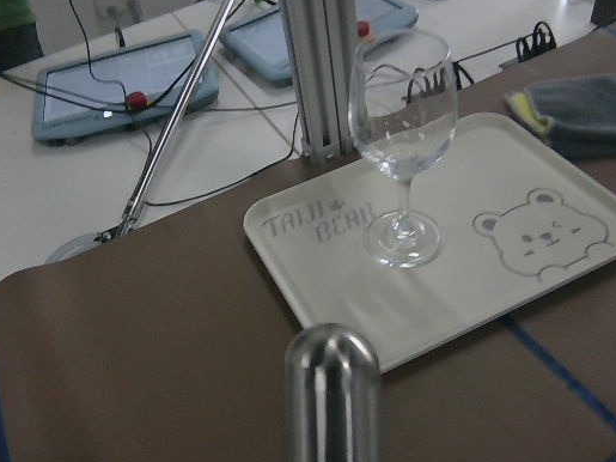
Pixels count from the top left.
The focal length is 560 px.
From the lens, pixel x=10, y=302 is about 20 inches away.
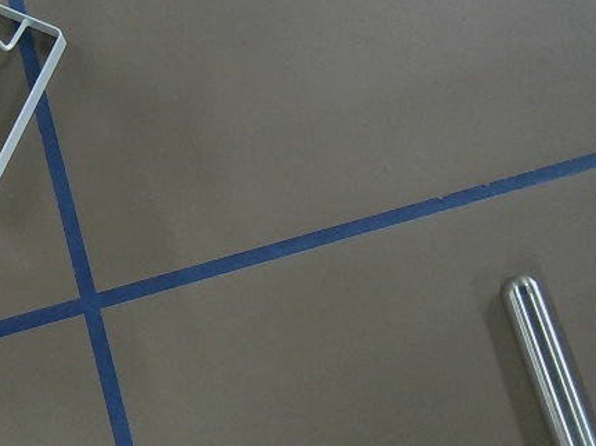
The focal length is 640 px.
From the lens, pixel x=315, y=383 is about 16 inches away.
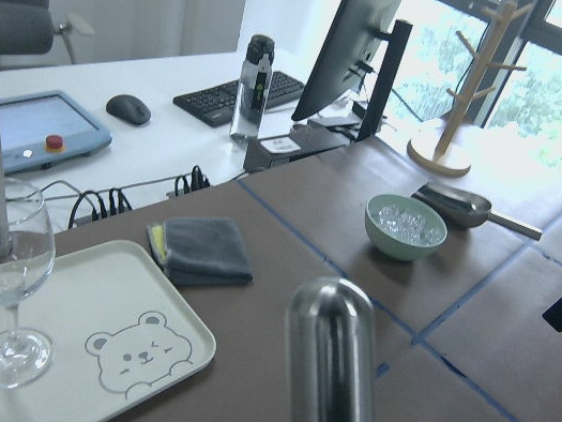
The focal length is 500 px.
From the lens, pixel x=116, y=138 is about 38 inches away.
